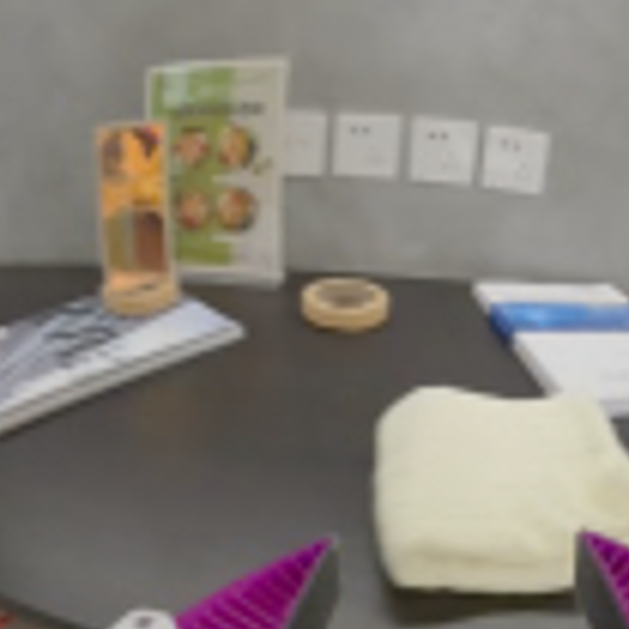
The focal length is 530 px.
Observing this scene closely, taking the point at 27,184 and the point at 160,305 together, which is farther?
the point at 27,184

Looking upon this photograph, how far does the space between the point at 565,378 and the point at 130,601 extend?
1.363 feet

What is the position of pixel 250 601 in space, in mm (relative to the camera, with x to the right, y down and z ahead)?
(-19, 69, 117)

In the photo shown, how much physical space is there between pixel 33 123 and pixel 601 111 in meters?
0.902

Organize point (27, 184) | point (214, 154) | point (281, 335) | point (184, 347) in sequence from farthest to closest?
point (27, 184)
point (214, 154)
point (281, 335)
point (184, 347)

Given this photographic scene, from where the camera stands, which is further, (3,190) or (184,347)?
(3,190)

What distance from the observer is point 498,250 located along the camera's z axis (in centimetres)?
72.6

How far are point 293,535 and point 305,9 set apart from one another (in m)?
0.646

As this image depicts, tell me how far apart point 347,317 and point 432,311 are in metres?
0.126

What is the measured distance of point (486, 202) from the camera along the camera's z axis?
0.703 m

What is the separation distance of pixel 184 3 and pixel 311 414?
61.5 cm

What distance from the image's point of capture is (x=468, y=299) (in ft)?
2.264

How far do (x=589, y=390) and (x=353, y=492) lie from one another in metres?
0.243

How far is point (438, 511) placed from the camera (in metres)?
0.284

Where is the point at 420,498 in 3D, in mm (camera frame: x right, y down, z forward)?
(59, 109, 294)

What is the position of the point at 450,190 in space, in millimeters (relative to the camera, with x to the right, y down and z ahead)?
(184, -175, 707)

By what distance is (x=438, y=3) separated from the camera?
2.015 feet

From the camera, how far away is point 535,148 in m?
0.661

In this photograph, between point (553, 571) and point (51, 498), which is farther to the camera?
point (51, 498)

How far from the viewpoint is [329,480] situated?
1.224 ft

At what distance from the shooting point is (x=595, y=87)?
2.014 feet

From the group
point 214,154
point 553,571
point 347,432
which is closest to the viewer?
point 553,571

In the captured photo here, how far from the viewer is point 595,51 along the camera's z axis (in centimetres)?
59.5
